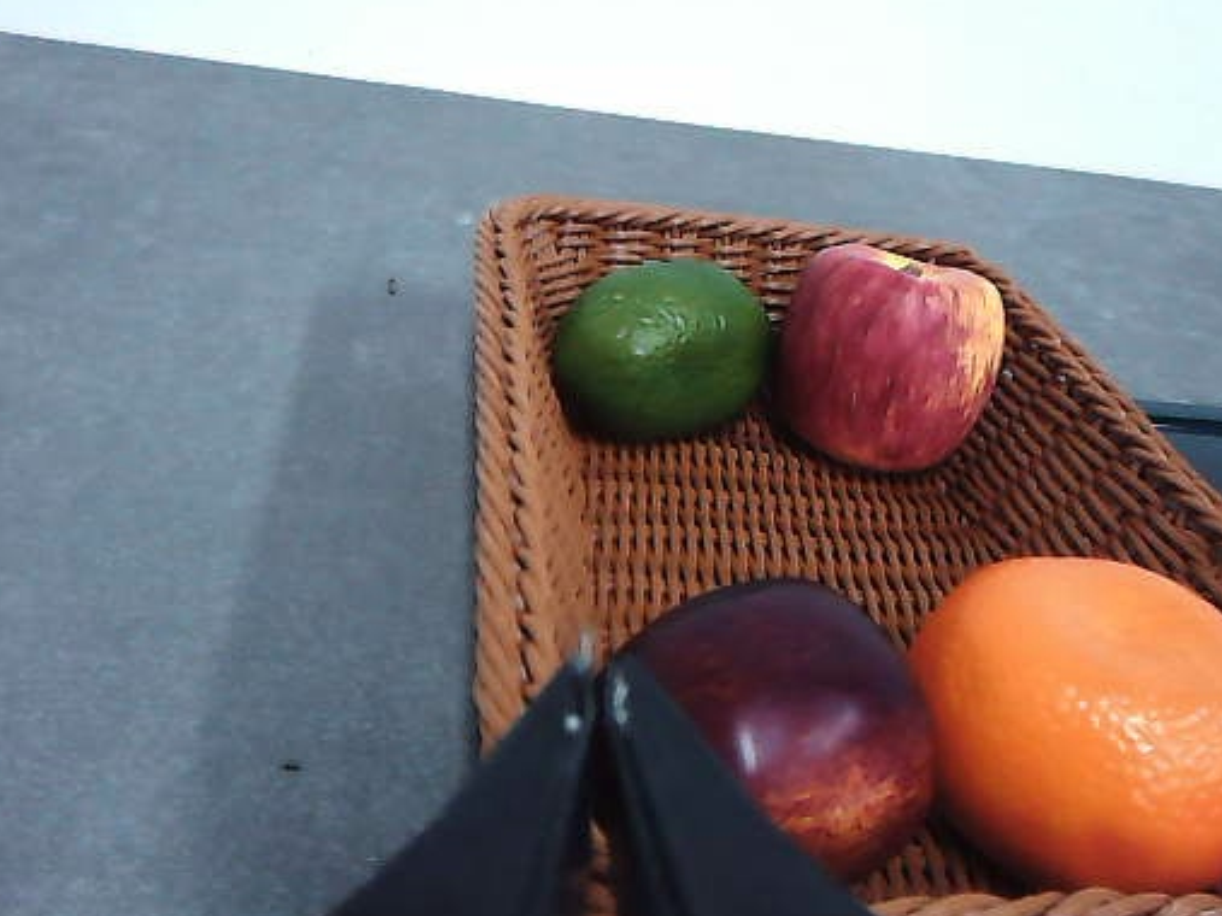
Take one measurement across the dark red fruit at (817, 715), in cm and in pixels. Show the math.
True span ≈ 5.8 cm
Edges: (707, 596), (920, 826)
Span in the image = √((920 − 707)² + (826 − 596)²) = 313 px
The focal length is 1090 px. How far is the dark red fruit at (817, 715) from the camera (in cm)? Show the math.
Depth = focal length × true span / span in the image = 1090 × 5.8 / 313 = 20.2 cm
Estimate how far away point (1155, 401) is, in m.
0.47
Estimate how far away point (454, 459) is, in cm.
36.2
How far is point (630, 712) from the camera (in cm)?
11.0
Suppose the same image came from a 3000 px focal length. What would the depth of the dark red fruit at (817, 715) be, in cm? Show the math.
Depth = focal length × true span / span in the image = 3000 × 5.8 / 313 = 55.6 cm
